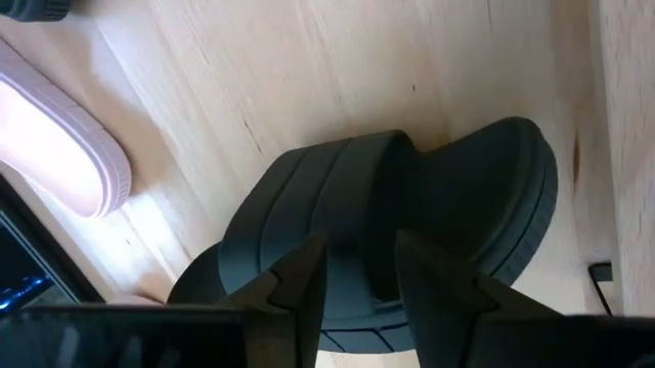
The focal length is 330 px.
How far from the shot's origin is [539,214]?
0.104m

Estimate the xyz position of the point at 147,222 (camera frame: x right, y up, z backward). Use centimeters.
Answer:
(-16.2, -3.1, -29.1)

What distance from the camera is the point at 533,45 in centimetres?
13.9

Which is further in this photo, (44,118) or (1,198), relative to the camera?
(1,198)

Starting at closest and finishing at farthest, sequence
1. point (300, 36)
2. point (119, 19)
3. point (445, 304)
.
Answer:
point (445, 304) < point (300, 36) < point (119, 19)

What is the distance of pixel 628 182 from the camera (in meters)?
0.108

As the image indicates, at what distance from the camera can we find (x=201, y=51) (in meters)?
0.193

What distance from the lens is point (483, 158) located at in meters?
0.121

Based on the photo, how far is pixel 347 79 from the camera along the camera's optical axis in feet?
0.564

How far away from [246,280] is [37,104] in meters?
0.226

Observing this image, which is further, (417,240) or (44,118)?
(44,118)

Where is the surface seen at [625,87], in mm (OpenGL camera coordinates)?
(87, 30, -97)

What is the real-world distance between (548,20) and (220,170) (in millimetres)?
201

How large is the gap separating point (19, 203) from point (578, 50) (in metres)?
0.484

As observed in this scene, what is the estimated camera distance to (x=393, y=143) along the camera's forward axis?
139mm

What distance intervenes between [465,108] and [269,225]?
107mm

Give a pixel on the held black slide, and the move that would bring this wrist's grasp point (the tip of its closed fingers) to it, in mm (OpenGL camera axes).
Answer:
[440, 205], offset (29, 12, -9)

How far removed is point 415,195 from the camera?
0.129m
